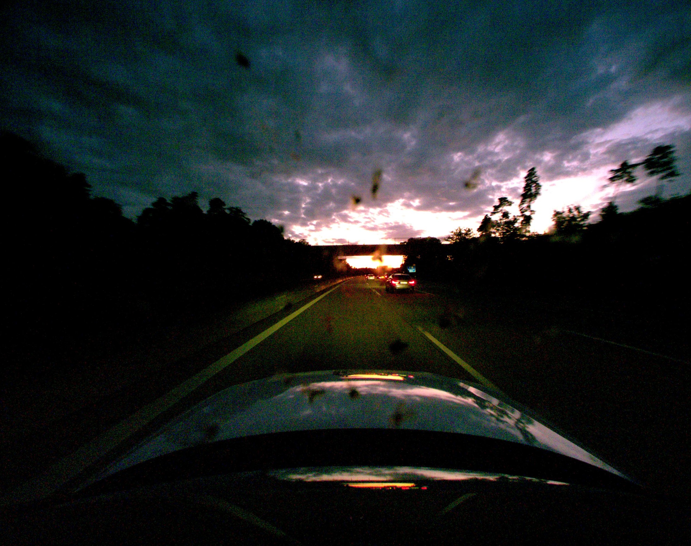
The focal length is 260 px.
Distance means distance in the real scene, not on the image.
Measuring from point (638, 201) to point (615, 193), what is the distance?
94.0ft

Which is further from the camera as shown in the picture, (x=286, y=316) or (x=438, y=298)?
(x=438, y=298)

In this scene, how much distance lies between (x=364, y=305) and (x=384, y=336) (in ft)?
18.4

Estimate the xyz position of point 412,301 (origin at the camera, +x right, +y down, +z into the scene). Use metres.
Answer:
(3.20, 1.53, 13.21)

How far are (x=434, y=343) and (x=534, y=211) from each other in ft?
305

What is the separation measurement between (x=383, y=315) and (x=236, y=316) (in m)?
4.71

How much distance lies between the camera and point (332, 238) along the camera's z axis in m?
44.1

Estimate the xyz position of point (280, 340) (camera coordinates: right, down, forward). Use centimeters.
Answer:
(-156, 152, 576)

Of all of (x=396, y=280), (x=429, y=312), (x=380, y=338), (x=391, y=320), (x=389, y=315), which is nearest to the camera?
(x=380, y=338)

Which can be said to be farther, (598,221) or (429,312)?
(598,221)

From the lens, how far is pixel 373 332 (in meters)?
6.45

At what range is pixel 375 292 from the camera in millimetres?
19807

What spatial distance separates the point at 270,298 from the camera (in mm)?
10287

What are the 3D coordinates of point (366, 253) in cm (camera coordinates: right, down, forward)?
(285, -316, 4543)

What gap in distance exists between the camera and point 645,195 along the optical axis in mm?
44185

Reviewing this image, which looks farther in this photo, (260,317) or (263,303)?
(263,303)

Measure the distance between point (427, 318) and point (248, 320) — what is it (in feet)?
18.1

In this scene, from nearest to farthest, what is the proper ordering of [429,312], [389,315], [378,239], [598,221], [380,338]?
1. [380,338]
2. [389,315]
3. [429,312]
4. [378,239]
5. [598,221]

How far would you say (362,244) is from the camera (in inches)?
1726

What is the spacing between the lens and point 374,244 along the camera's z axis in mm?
43762

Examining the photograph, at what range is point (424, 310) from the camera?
33.0 feet

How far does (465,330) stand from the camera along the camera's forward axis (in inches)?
262

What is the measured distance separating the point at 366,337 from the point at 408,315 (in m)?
3.33
